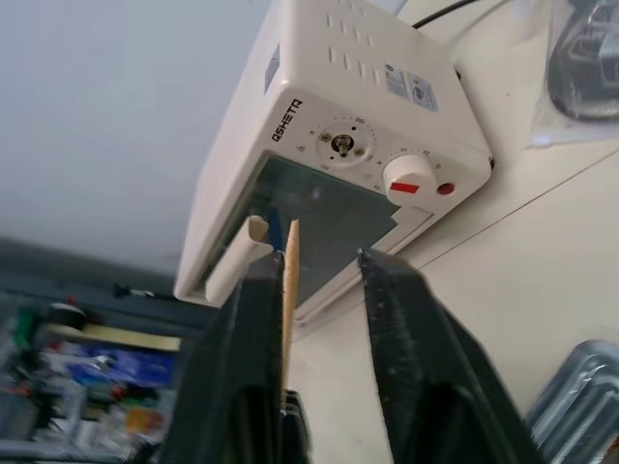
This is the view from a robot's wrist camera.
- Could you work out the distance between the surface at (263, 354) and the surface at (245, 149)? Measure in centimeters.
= 23.7
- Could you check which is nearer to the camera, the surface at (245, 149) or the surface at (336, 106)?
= surface at (336, 106)
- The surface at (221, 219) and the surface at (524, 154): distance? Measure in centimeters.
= 25.0
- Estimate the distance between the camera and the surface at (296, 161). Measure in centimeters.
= 27.8
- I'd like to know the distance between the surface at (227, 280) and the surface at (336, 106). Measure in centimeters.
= 17.4
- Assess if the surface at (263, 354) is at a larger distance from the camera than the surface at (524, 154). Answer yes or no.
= no
